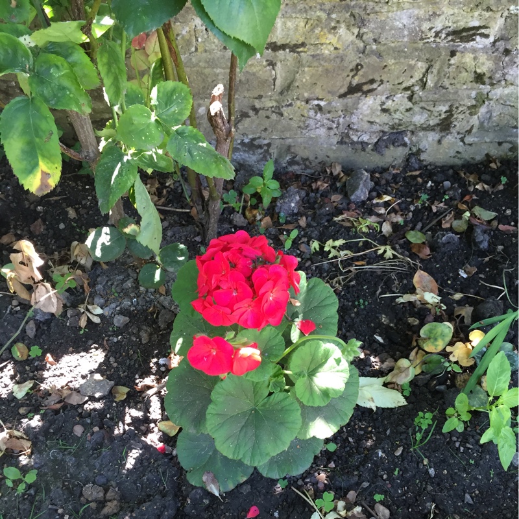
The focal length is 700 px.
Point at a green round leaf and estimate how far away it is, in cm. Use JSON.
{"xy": [251, 420], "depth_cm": 72.5}
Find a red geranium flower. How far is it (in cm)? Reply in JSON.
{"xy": [211, 355], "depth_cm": 67.4}
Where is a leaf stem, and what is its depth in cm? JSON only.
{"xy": [308, 338], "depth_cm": 74.8}
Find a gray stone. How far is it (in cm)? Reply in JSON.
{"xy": [96, 386], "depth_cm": 87.4}
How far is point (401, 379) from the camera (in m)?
0.870
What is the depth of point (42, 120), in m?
0.615
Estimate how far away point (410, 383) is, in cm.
89.6
